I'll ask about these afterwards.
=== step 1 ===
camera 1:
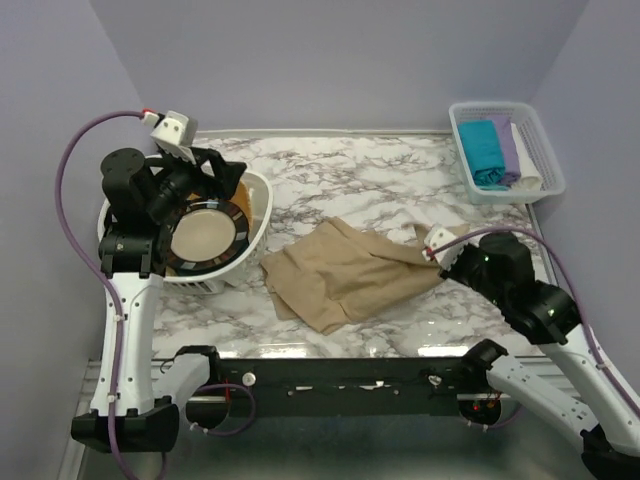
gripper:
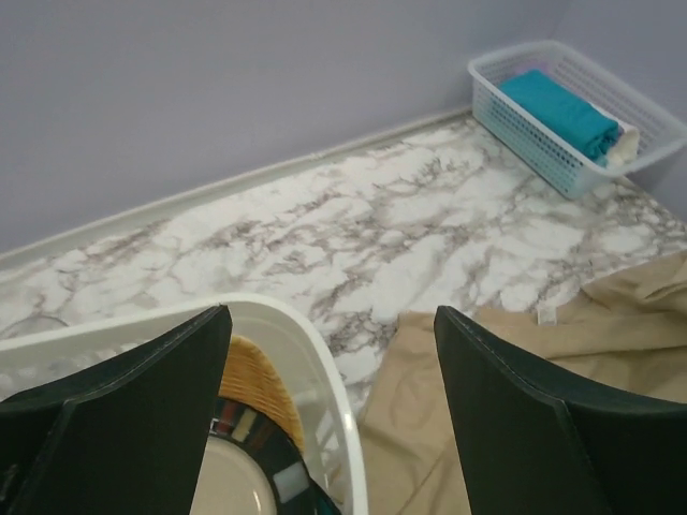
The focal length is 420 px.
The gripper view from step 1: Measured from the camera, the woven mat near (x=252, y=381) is 0.364 metres away.
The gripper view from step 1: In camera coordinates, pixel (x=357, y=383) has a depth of 0.530 metres.
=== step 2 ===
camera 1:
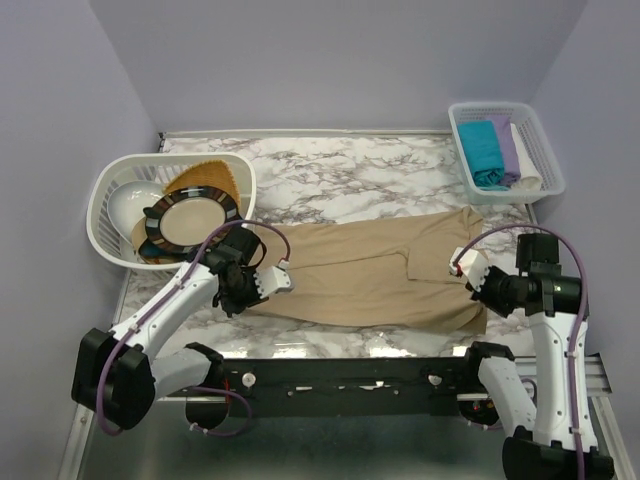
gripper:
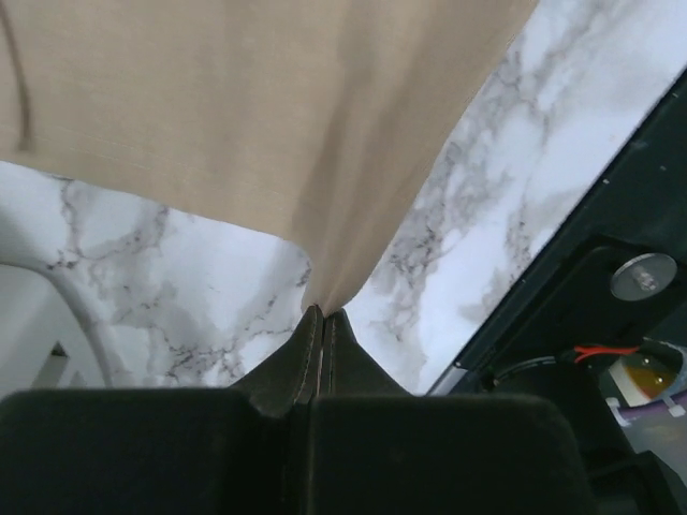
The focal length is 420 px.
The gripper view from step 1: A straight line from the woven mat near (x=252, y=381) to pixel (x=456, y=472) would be 0.275 metres long.
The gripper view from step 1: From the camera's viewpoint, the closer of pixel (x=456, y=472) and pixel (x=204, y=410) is pixel (x=204, y=410).
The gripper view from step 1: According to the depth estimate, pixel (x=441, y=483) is 0.472 metres from the camera.
